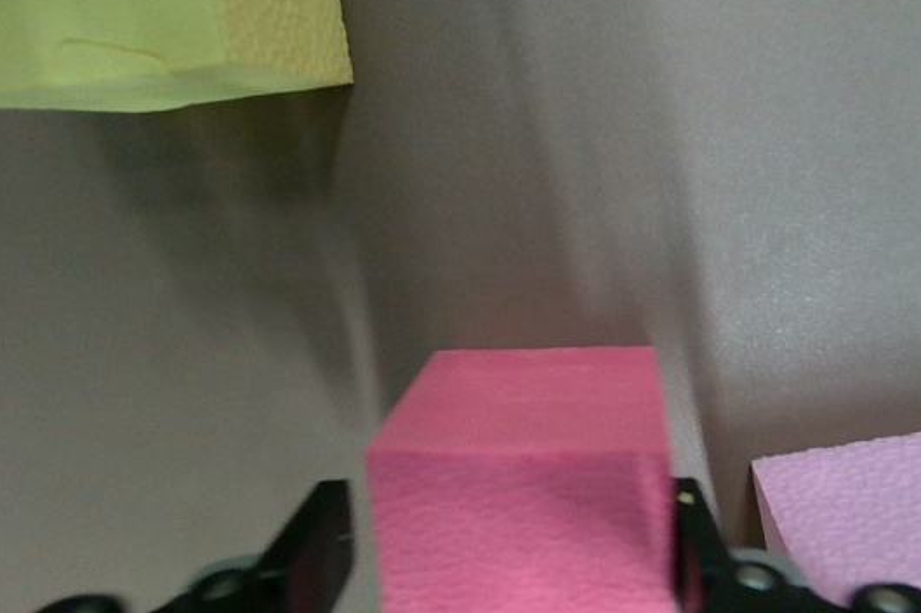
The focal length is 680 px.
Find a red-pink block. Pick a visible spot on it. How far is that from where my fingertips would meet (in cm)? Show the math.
Where the fingertips would meet: pixel (509, 499), depth ≈ 16.4 cm
Red-pink block: pixel (520, 478), depth ≈ 12.6 cm
Ahead = object depth - fingertip depth = 12.6 - 16.4 = -3.8 cm
Right of the fingertips ≈ 0.5 cm
Down from the fingertips ≈ -1.8 cm
Straight-line distance = √(ahead² + right² + down²) = √((-3.8)² + 0.5² + (-1.8)²) = 4.2 cm
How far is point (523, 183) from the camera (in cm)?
17.6
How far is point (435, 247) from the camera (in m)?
0.18
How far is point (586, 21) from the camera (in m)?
0.17
